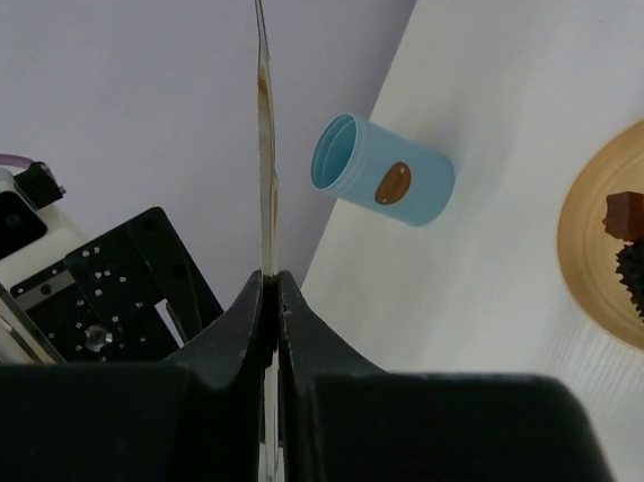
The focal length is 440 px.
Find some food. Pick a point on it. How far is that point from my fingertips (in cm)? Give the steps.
Where the fingertips would meet: at (271, 275), depth ≈ 14.9 cm
Food: at (624, 215), depth ≈ 33.6 cm
Ahead = object depth - fingertip depth = 33.6 - 14.9 = 18.7 cm
Right of the fingertips ≈ 26.6 cm
Down from the fingertips ≈ -2.0 cm
Distance = sqrt(ahead^2 + right^2 + down^2) = sqrt(18.7^2 + 26.6^2 + (-2.0)^2) = 32.6 cm
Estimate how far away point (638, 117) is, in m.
0.384
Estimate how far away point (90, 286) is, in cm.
24.4
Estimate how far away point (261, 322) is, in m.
0.097
